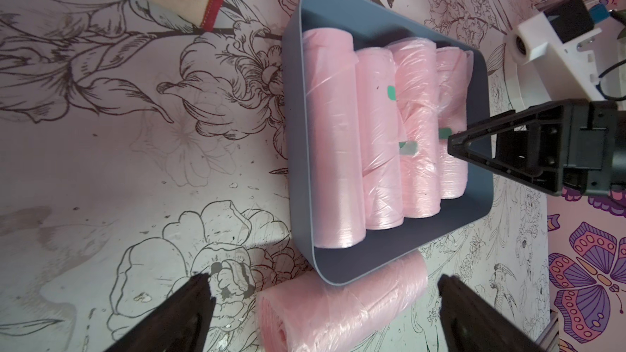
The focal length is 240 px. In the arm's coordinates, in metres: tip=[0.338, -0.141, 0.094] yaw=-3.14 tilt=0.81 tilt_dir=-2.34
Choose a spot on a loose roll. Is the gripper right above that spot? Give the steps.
Loose roll: pixel (340, 309)
Where the gripper would land: (255, 242)
Error right in the image ≈ 0.039 m
Error up in the image ≈ -0.035 m
Image right, in the arm's axes = (cos(yaw), sin(yaw)) = (cos(-3.14), sin(-3.14)) = (-1.000, -0.002)
Image up, in the arm's axes = (-sin(yaw), cos(yaw)) = (0.002, -1.000)
Move = error right × image right + error up × image up = 0.039 × (-1.000, -0.002) + (-0.035) × (0.002, -1.000) = (-0.039, 0.035) m
New position = tip + move = (0.338, -0.141) + (-0.039, 0.035) = (0.299, -0.106) m
Distance to move = √((-0.039)² + 0.035²) = 0.052 m
Lined up (within 0.02 m)? 0.052 ≥ 0.02, so no
